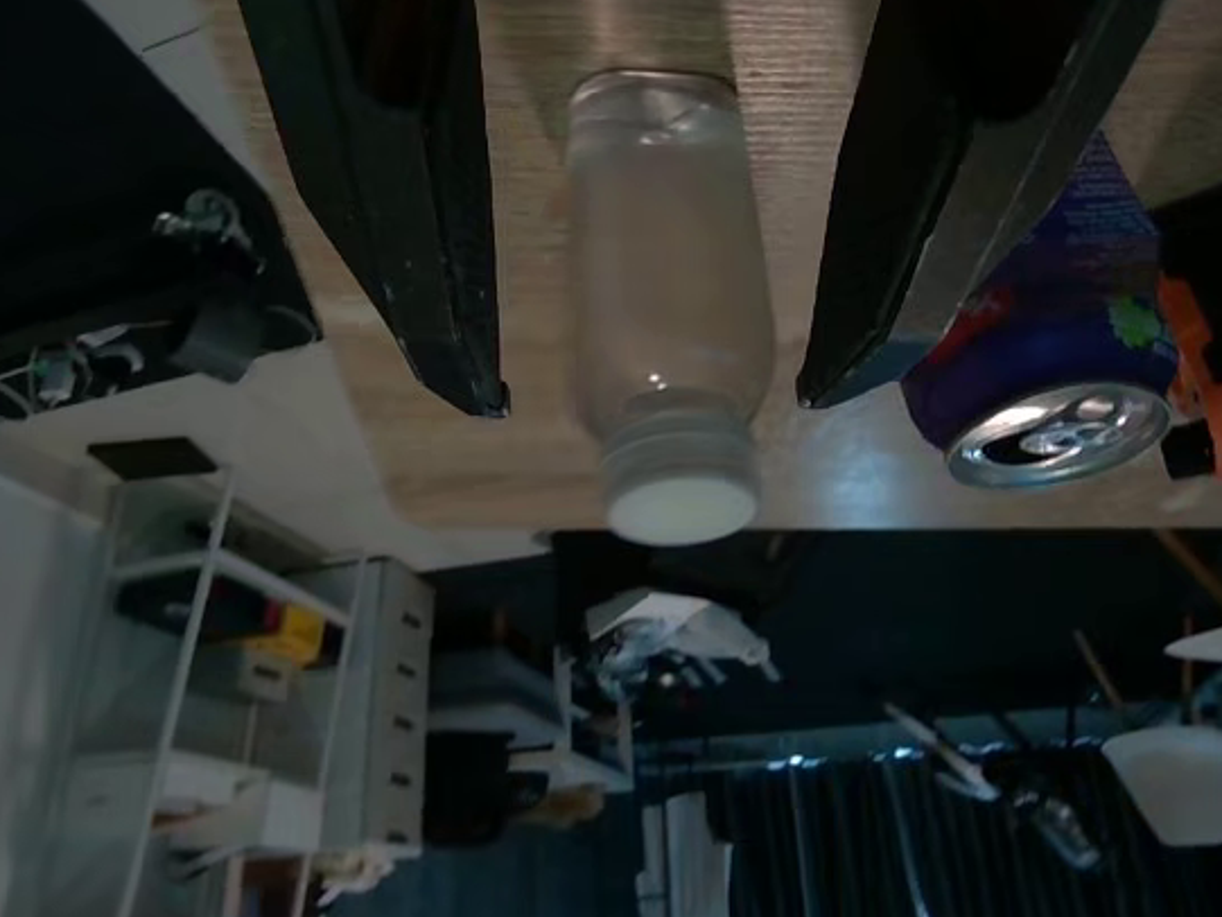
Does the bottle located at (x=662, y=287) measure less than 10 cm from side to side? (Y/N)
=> Y
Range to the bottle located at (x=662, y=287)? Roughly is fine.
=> 7 in
